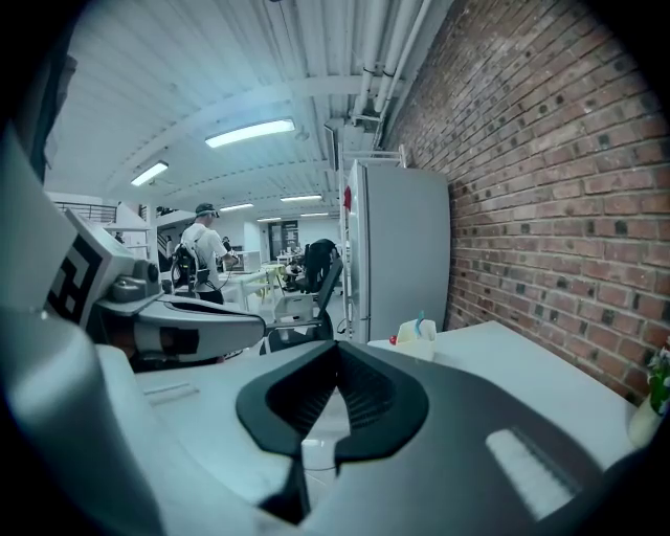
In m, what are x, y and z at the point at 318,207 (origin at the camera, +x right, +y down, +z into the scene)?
(-0.507, -1.495, 4.072)

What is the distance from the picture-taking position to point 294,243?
13.962 ft

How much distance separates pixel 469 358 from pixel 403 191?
763mm

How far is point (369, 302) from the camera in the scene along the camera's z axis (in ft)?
2.619

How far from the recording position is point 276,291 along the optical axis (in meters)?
3.090

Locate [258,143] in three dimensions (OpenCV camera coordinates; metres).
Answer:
(-1.316, -1.980, 2.077)

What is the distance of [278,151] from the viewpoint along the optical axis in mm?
2391

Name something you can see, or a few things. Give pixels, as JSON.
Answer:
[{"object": "box", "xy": [416, 336]}]

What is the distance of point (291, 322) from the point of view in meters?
0.855

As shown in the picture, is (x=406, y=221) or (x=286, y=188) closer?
(x=406, y=221)

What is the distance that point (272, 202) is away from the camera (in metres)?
4.046

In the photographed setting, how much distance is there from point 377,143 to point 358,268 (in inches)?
78.44

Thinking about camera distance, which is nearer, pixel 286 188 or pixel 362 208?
pixel 362 208

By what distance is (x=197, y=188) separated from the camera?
294.4 cm

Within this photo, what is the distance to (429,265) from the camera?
0.782 metres

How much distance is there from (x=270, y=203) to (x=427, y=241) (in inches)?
170.40

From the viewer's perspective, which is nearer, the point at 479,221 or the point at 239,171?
the point at 479,221

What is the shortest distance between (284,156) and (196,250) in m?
2.482
